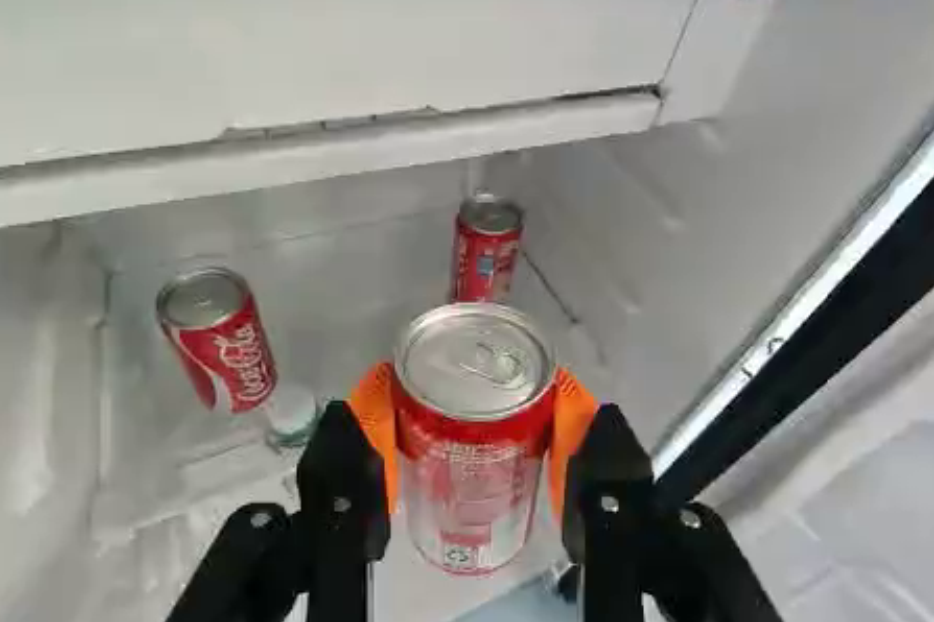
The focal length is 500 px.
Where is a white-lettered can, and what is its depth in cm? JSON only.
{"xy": [222, 349], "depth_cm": 32.1}
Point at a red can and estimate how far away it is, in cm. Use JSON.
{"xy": [473, 437], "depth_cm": 16.5}
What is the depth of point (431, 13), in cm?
17.8
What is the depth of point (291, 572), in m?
0.12
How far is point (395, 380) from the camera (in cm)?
17.2
